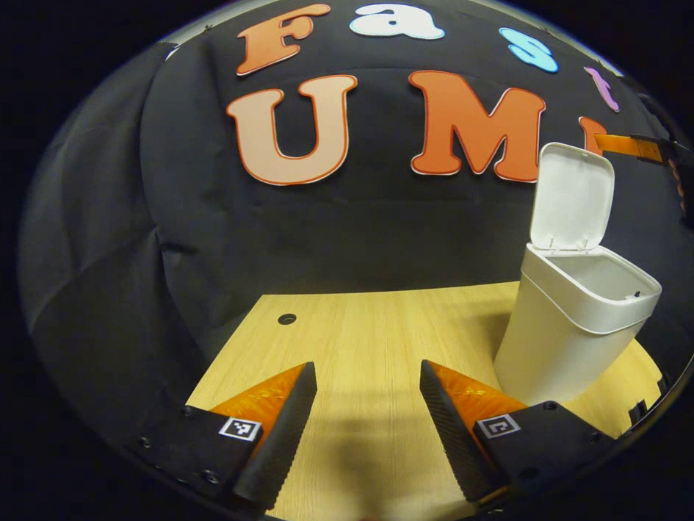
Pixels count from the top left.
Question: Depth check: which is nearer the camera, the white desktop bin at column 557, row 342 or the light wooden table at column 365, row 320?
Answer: white desktop bin

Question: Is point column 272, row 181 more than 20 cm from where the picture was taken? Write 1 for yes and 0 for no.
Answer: 1

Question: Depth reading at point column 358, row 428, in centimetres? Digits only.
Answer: 27.5

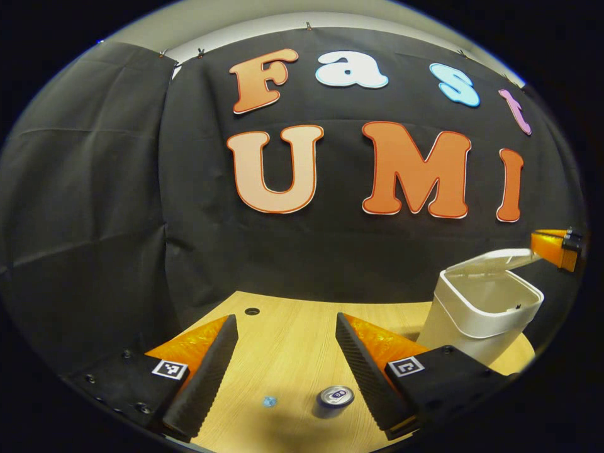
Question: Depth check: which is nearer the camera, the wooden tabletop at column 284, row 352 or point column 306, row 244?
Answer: wooden tabletop at column 284, row 352

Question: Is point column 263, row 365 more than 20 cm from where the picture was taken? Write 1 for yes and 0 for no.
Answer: 1

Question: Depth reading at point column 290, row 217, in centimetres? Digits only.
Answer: 63.0

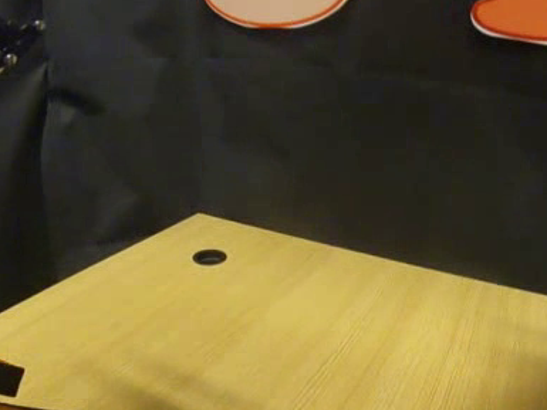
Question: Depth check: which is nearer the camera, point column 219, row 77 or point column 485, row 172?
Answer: point column 485, row 172

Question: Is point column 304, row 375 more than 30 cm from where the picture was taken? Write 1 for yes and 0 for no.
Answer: 1

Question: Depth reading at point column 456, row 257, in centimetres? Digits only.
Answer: 61.1

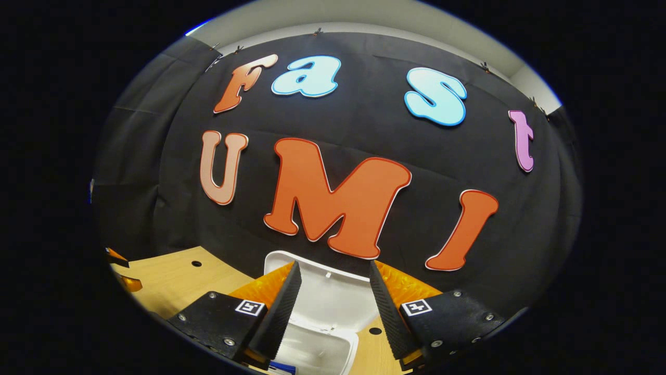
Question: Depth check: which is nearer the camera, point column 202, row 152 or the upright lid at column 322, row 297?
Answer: upright lid at column 322, row 297

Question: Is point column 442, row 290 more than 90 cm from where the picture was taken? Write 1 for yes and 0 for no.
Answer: 0

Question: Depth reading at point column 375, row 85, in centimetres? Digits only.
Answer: 33.7

